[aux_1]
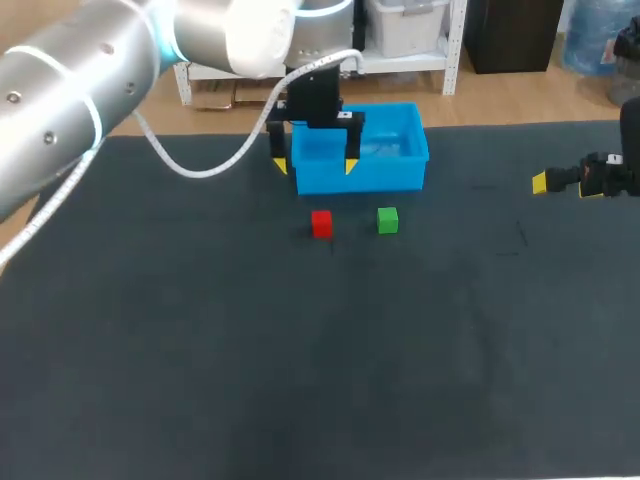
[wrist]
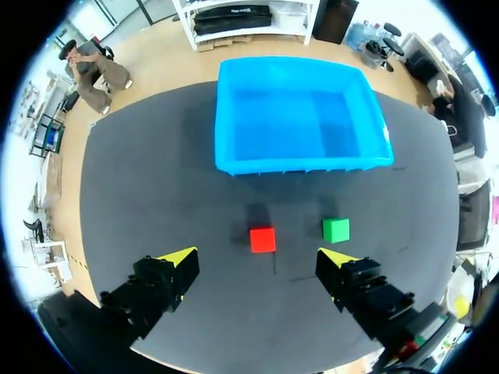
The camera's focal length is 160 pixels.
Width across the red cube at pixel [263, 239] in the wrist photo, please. I'd say 32 mm.
